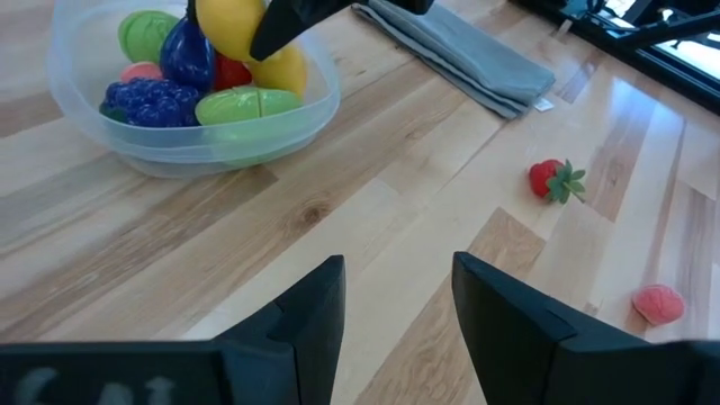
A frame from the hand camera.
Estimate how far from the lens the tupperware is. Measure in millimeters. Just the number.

199

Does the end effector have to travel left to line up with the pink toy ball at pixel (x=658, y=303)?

no

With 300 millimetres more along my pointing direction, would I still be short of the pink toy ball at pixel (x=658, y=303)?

no

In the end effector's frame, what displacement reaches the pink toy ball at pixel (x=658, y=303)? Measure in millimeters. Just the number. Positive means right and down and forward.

199, 97, 122

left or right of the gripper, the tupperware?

left

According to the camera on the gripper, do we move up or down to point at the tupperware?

up

